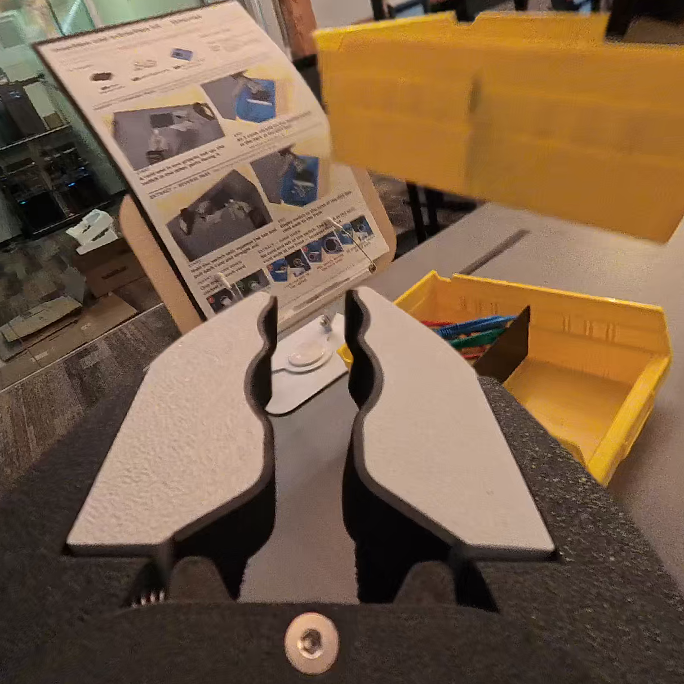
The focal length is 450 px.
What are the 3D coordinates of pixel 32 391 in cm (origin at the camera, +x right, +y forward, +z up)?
(-171.9, 242.2, -26.5)

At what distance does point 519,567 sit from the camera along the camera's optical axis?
6.4 cm

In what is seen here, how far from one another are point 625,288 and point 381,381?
728 millimetres

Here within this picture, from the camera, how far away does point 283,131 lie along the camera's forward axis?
0.590 m

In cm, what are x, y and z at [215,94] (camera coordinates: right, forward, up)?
(-16.6, 56.2, 32.0)

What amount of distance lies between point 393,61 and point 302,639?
361 mm

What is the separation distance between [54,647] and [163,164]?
559mm

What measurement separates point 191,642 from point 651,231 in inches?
11.89

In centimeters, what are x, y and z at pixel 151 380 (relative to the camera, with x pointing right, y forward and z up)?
(-3.9, 9.0, -0.7)

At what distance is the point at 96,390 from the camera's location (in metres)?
2.260

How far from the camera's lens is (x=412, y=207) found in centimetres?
235.7

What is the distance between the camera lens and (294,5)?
2736 millimetres

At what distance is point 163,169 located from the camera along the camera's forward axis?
1.697 feet

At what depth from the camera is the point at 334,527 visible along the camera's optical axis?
486 millimetres

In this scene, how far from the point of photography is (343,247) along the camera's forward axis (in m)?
0.631

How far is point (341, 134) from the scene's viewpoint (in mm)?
393
